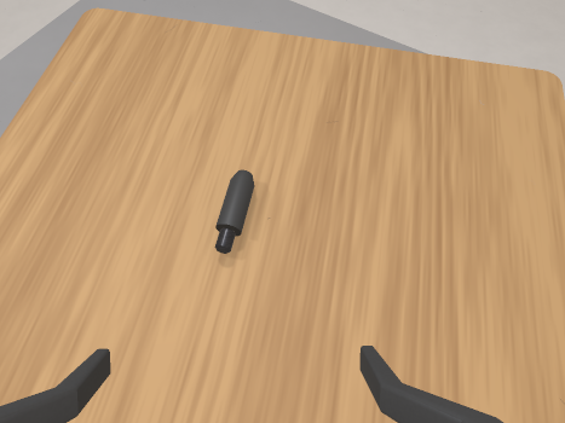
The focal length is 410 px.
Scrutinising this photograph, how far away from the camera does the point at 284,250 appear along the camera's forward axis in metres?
0.248

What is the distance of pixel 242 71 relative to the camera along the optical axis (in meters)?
0.320

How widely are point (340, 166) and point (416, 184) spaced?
0.170ft

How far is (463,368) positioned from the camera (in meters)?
0.218

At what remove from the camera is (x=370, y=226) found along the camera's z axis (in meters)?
0.258

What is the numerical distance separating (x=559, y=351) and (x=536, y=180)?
4.40 inches

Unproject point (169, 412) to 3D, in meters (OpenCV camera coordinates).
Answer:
(-0.057, 0.103, 0.205)

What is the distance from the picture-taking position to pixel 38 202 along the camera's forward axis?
26.1cm

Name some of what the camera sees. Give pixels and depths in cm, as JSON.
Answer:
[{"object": "plug", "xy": [234, 210], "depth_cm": 24.3}]

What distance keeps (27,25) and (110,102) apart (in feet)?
4.614

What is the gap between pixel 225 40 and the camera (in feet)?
1.107

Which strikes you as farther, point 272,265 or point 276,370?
point 272,265

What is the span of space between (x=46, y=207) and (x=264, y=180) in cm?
14.3

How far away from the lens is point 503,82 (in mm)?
319

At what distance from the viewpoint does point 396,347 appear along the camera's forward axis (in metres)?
0.223

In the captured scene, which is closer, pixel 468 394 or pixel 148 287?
pixel 468 394

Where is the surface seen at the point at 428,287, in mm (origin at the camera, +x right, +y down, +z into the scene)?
(86, 44, 239)
